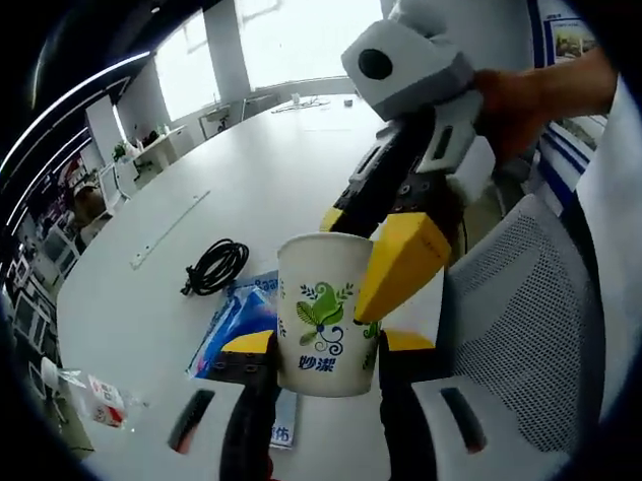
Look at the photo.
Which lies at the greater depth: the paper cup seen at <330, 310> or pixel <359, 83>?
pixel <359, 83>
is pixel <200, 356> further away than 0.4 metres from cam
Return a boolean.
False
